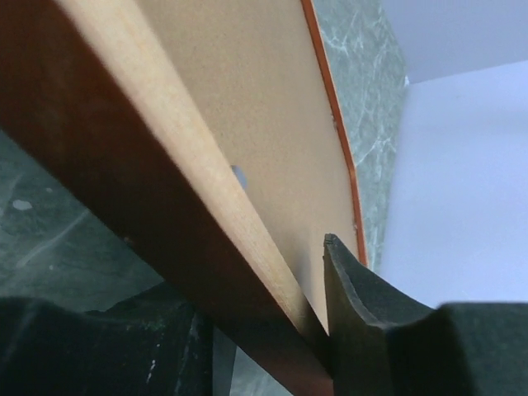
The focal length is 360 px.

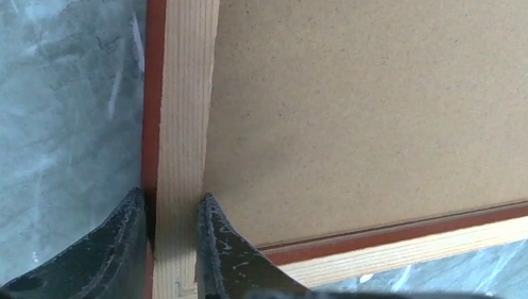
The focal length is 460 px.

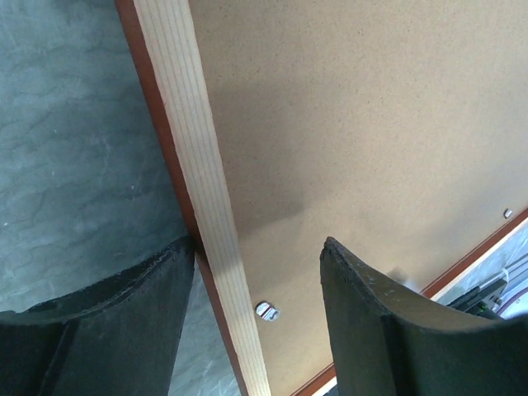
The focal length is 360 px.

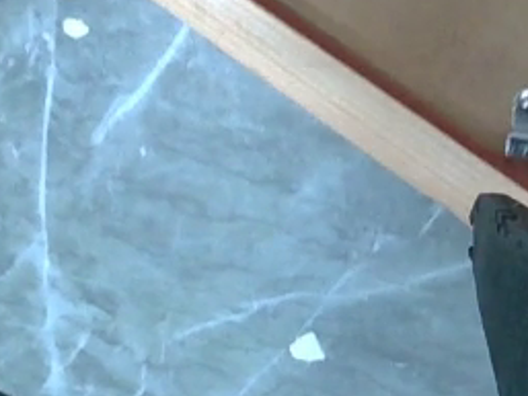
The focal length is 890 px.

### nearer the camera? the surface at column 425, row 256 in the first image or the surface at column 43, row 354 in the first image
the surface at column 43, row 354 in the first image

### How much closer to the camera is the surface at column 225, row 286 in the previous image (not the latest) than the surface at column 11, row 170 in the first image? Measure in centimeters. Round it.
4 centimeters

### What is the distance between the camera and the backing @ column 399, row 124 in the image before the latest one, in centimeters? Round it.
19 centimeters

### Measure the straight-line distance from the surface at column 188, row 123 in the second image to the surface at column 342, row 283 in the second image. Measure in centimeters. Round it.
13 centimeters

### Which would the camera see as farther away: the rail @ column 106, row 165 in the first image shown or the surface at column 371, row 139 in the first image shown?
the surface at column 371, row 139 in the first image shown

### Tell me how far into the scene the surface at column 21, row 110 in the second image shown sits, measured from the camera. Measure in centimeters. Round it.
12 centimeters

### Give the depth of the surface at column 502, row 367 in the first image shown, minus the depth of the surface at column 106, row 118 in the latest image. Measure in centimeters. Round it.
-22 centimeters

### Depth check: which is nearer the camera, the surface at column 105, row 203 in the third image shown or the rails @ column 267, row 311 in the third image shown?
the surface at column 105, row 203 in the third image shown

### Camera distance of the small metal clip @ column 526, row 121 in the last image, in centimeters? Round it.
19 centimeters

